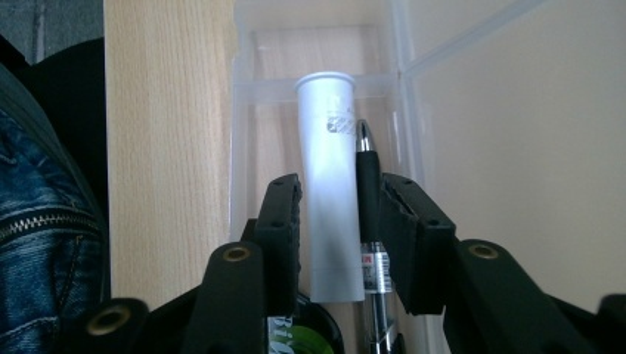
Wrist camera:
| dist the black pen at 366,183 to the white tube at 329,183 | 1.8 centimetres |
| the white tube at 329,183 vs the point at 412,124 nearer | The white tube at 329,183 |
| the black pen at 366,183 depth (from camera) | 13.5 centimetres |
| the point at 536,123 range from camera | 14.9 centimetres |
